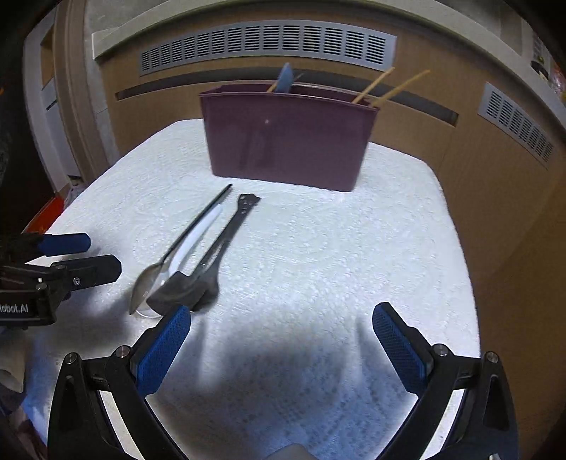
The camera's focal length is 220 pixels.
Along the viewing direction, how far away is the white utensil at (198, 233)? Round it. 19 centimeters
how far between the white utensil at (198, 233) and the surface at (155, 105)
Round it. 49 centimeters
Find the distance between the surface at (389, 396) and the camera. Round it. 10 centimeters
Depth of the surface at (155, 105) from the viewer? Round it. 42 centimeters
